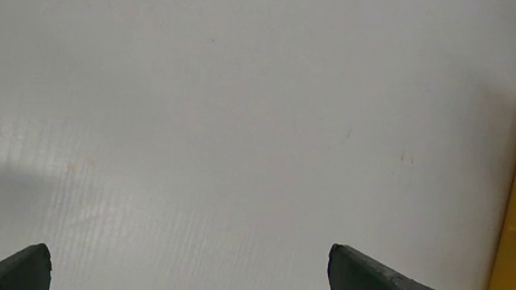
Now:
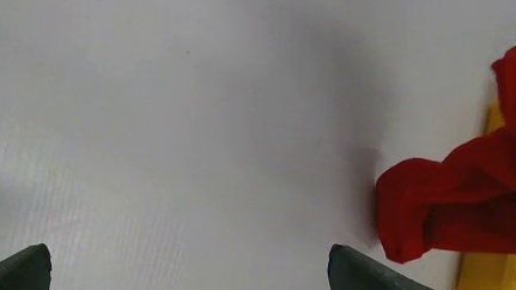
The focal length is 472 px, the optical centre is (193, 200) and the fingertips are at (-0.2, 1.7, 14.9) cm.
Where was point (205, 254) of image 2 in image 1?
[228, 250]
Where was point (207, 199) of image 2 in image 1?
[232, 194]
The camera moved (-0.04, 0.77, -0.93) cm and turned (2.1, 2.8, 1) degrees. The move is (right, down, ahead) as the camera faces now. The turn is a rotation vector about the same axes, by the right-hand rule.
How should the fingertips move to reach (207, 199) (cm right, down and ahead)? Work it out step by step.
In image 1: (232, 194)
Lens distortion: small
With the camera's turn undone = (232, 194) rotated by (-2.1, -2.8, -1) degrees = (209, 211)
Shift in y = 211 - 199 = 12 px
Pixels from centre = 211 - 200 = 11 px
Depth = (focal length * move down - pixels from centre * move ahead) / shift = (472 * 0.77 - 11 * (-0.93)) / 12 = (363.44 - (-10.23)) / 12 = 373.67 / 12 = 31.1 cm
Right of the camera = (x - centre x) * depth / focal length = (207 - 193) * 31.1 / 472 = 0.9 cm
Down from the camera = (y - centre y) * depth / focal length = (199 - 200) * 31.1 / 472 = -0.1 cm
From the fingertips = (right, down, depth) - fingertips = (0.9, -0.1, 31.1) - (-0.2, 1.7, 14.9) = (1.1, -1.8, 16.2) cm
Between the fingers? no
